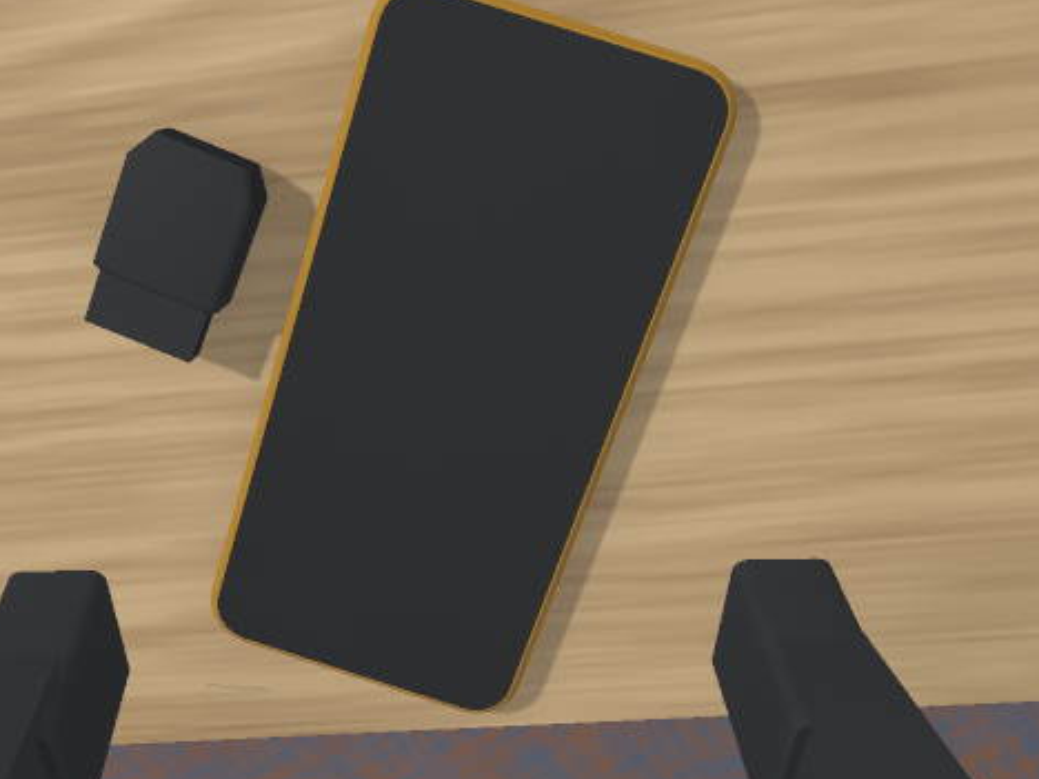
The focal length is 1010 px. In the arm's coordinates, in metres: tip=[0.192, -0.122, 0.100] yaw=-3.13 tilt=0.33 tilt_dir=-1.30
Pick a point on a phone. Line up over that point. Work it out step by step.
Phone: at (465, 338)
Spot straight below the gripper: (458, 357)
Gap right in the picture ≈ 0.001 m
Gap up in the picture ≈ 0.004 m
Picture right, in the arm's axes = (cos(yaw), sin(yaw)) = (cos(-3.13), sin(-3.13)) = (-1.000, -0.012)
Picture up, in the arm's axes = (-sin(yaw), cos(yaw)) = (0.012, -1.000)
Move = gap right × picture right + gap up × picture up = 0.001 × (-1.000, -0.012) + 0.004 × (0.012, -1.000) = (-0.001, -0.004) m
Target = tip + move = (0.192, -0.122) + (-0.001, -0.004) = (0.191, -0.126) m
Distance to move = √((-0.001)² + (-0.004)²) = 0.004 m
Lined up to begin with (within 0.02 m)? 0.004 < 0.02, so yes
